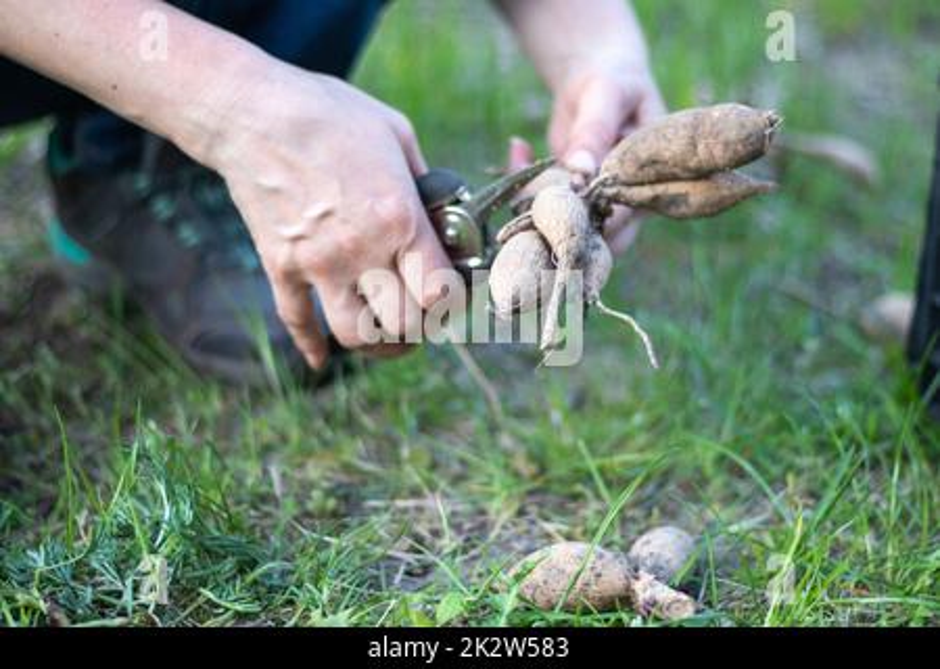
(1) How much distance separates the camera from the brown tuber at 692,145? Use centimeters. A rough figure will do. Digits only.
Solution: 96
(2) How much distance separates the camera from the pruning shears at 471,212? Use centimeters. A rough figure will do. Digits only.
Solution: 98
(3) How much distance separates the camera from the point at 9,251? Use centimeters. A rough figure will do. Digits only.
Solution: 137
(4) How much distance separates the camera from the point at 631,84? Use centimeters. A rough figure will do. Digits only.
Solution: 111
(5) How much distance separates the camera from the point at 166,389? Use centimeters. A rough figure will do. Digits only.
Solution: 120
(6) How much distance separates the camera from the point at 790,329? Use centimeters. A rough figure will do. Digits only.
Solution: 125
